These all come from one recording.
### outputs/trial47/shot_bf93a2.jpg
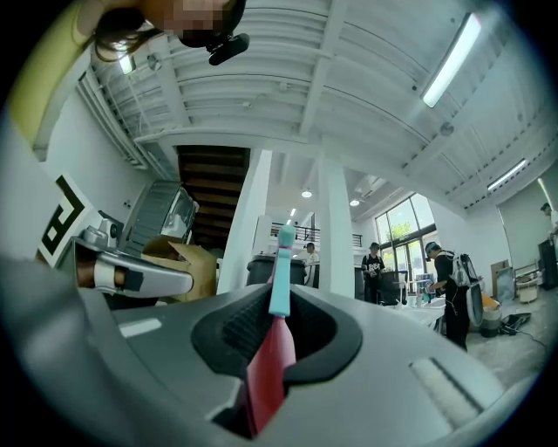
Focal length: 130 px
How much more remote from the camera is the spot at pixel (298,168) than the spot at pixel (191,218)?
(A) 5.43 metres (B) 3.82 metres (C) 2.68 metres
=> B
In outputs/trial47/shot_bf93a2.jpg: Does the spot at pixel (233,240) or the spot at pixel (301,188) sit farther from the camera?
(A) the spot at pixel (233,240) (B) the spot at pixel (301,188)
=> B
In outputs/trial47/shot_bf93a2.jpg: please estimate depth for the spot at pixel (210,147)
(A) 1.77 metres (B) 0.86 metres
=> A
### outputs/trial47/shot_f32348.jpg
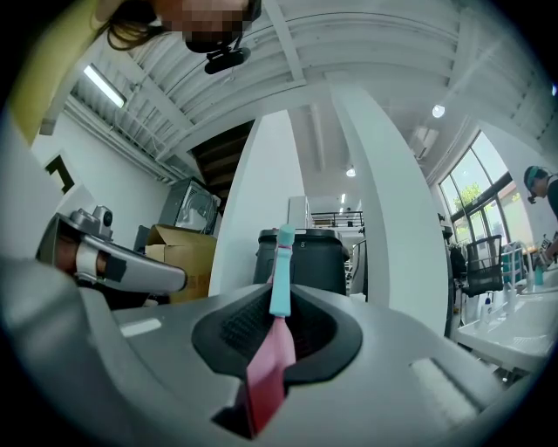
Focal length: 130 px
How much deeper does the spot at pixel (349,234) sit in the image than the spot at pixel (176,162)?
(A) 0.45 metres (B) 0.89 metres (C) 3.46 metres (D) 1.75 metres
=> C
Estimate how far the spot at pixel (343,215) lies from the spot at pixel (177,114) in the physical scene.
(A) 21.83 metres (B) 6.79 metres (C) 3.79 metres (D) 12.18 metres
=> B
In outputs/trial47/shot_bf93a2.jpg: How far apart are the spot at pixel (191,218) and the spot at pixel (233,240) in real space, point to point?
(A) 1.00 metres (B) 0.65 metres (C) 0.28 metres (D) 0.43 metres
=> A
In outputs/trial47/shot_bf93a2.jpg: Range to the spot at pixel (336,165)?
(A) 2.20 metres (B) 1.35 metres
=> B
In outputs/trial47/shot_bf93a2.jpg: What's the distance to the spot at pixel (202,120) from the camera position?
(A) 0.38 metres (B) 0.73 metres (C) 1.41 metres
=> C
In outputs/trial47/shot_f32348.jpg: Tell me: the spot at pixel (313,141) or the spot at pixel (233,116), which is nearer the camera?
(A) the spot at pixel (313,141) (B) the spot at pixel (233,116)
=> B
